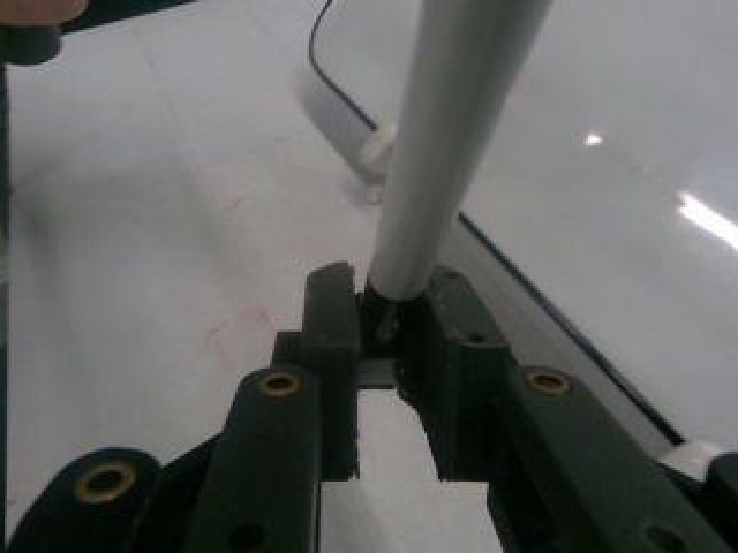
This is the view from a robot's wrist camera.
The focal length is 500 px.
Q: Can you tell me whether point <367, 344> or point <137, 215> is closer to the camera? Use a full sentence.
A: In this photo, of point <367, 344> and point <137, 215>, the one closer to the camera is point <367, 344>.
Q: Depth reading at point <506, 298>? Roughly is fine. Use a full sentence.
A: Point <506, 298> appears at a camera distance of 0.21 m.
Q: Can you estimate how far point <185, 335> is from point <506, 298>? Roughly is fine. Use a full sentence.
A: The distance separating point <506, 298> and point <185, 335> is roughly 0.14 m.
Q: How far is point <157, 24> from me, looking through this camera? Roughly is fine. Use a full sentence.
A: From where the picture was taken, point <157, 24> is about 0.41 m away.
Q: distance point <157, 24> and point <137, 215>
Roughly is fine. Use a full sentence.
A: The distance separating point <157, 24> and point <137, 215> is roughly 0.24 m.
